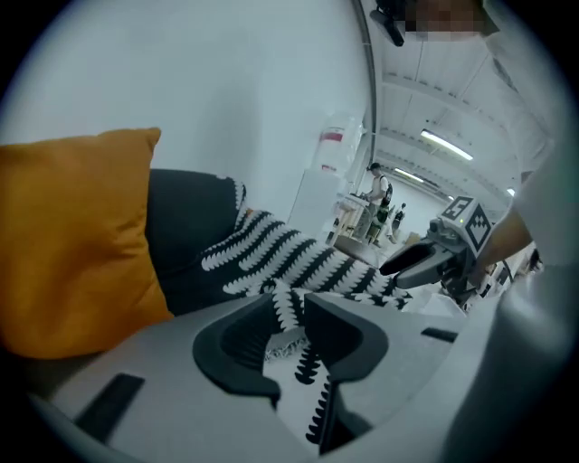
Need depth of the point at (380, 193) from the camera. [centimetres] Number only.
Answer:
214
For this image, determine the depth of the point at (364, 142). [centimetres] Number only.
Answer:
288
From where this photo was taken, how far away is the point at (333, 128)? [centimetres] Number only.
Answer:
84
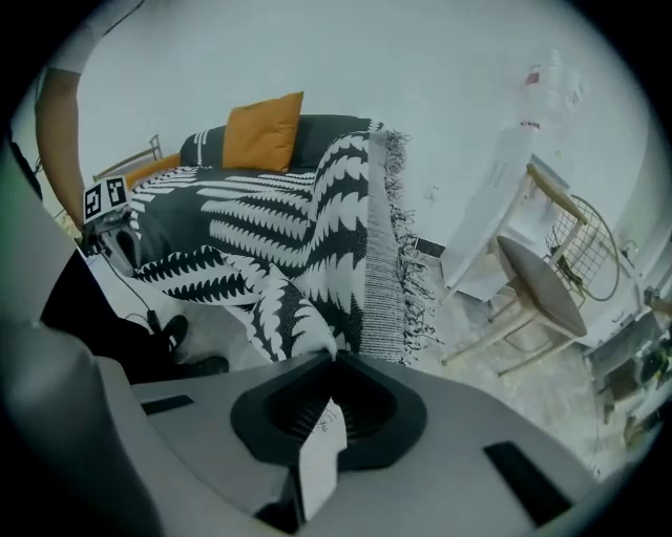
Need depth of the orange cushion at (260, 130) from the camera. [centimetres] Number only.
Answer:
67
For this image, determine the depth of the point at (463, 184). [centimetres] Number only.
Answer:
66
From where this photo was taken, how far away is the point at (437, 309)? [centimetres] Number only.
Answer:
72
